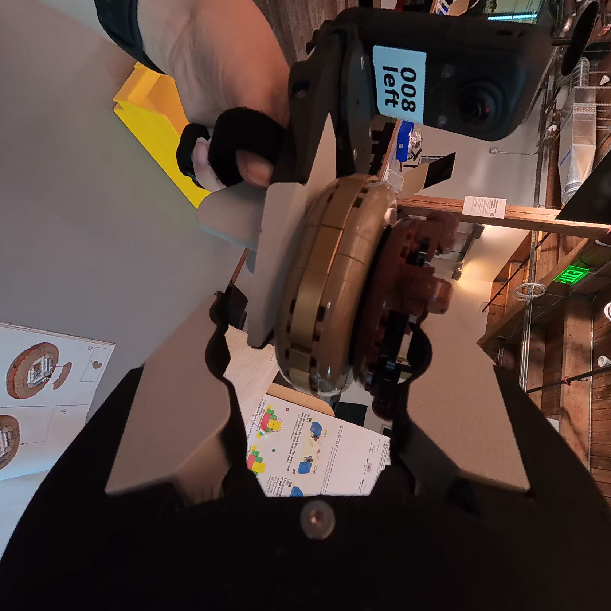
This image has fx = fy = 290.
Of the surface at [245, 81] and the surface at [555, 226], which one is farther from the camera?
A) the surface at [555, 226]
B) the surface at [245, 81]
A) the surface at [555, 226]
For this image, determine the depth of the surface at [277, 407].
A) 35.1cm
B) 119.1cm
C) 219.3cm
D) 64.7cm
D) 64.7cm
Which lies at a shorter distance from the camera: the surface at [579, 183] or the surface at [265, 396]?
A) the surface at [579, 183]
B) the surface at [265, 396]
B) the surface at [265, 396]
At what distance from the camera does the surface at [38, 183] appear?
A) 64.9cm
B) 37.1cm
B) 37.1cm
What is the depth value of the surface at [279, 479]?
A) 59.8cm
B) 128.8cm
A) 59.8cm
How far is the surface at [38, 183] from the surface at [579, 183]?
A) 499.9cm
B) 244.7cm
A) 499.9cm
